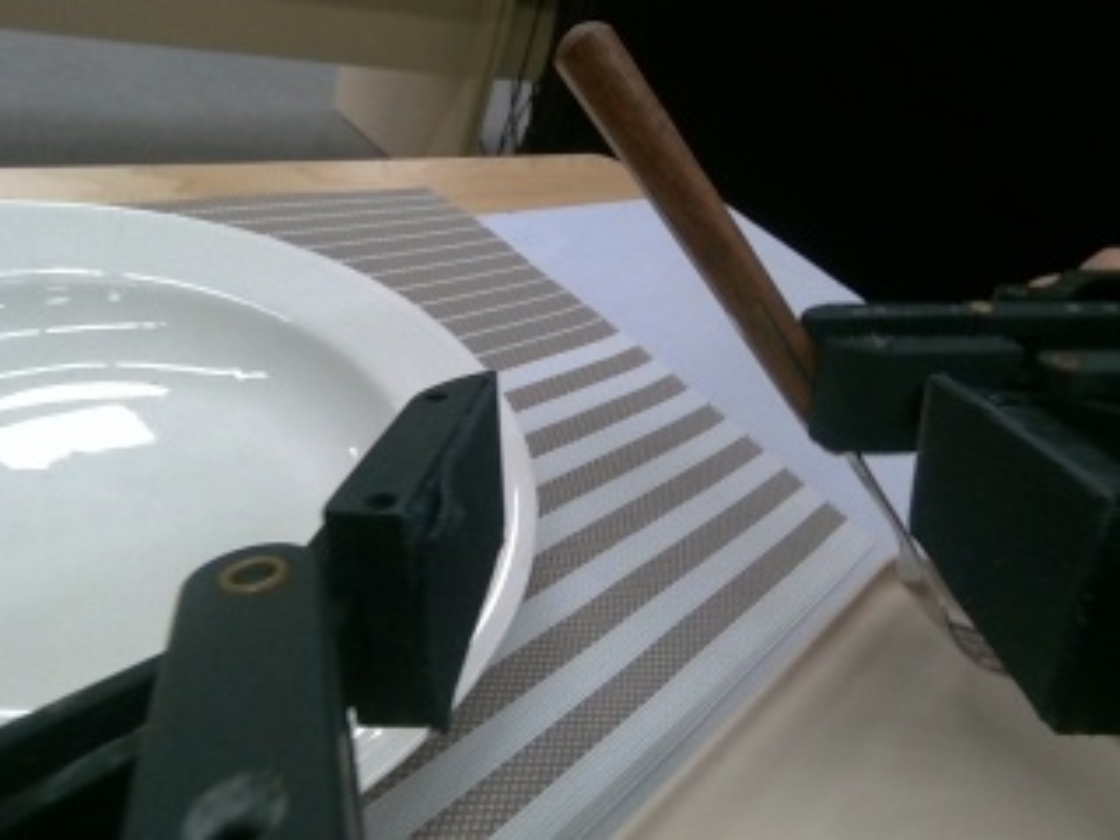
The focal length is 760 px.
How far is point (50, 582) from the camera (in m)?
0.18
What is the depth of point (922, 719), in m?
0.24
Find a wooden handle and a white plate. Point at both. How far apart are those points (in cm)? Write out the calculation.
Wooden handle: at (593, 64), depth: about 12.3 cm
White plate: at (155, 372), depth: about 23.0 cm
Difference across the image: about 14.6 cm
Depth difference = 23.0 - 12.3 = 10.7 cm
Straight-line distance = sqrt(difference across the image^2 + depth difference^2) = sqrt(14.6^2 + 10.7^2) = 18.1 cm
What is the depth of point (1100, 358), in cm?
15.0
